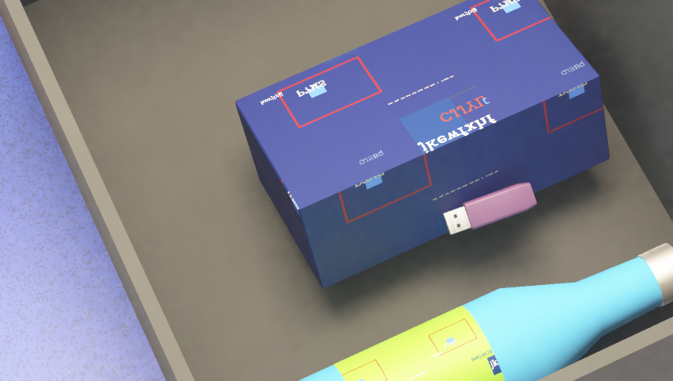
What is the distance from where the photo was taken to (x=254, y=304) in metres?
1.035

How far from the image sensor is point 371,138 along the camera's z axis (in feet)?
3.209

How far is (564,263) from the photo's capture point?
103.9 centimetres

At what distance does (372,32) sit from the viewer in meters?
1.097

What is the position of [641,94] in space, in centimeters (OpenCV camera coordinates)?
(16.4, -5.2, 100.5)

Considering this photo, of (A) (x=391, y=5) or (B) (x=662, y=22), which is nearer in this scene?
(B) (x=662, y=22)

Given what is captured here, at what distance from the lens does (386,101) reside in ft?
3.265

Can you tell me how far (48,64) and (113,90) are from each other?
0.771 feet

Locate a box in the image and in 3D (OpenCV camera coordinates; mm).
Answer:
(422, 130), at (45, -31, 975)

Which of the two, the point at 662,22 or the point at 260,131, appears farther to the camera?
the point at 260,131

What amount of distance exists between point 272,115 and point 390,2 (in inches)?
5.48

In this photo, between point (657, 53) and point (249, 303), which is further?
point (249, 303)

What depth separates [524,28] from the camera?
39.90 inches

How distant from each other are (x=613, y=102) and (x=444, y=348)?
192mm

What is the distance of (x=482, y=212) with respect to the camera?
0.993 meters

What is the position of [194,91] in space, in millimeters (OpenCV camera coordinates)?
(-82, -57, 1085)

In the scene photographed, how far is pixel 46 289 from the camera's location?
1044 mm

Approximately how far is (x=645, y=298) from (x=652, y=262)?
0.020 metres
